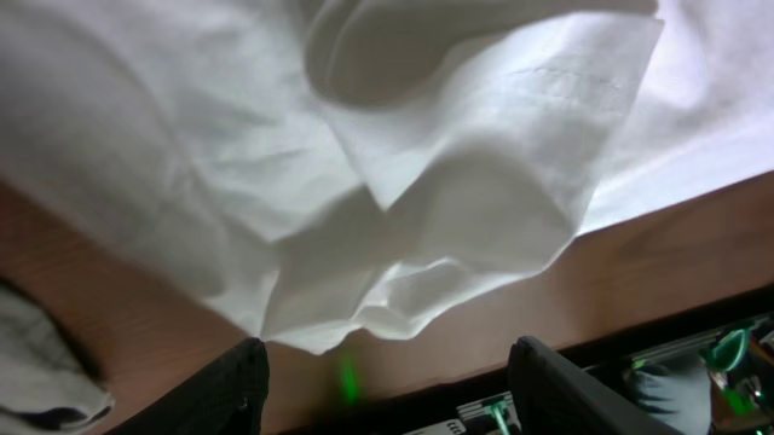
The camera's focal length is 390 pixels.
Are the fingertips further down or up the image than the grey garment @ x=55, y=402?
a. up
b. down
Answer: a
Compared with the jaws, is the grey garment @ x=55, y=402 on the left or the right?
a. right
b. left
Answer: b
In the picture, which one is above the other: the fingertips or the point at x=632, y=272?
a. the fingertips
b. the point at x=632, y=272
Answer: b
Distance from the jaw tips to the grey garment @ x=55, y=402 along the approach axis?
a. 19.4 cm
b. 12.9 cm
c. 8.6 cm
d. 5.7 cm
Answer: d
